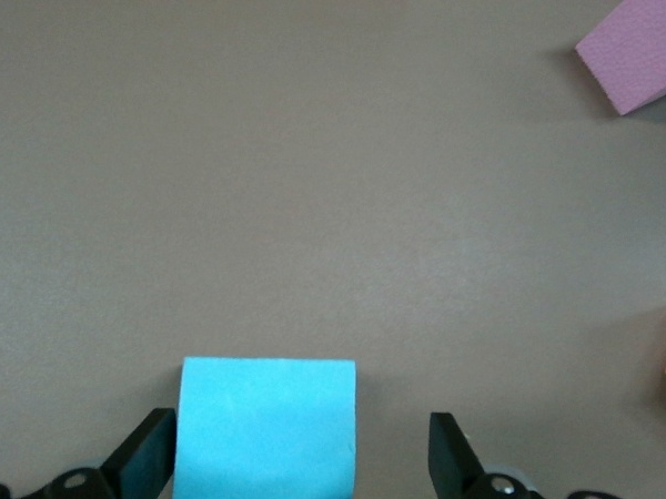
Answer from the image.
Teleop question: on the wrist feed, do I drive up or down to aim at the pink block at (632, 52)? Answer: Up.
Q: lateral offset of the pink block at (632, 52) from the end effector's fingertips. Measure in centimeters. Answer: 20.1 cm to the right.
how far do the fingers have to go forward to get to the pink block at (632, 52)
Measure in centimeters. Answer: 12.4 cm.
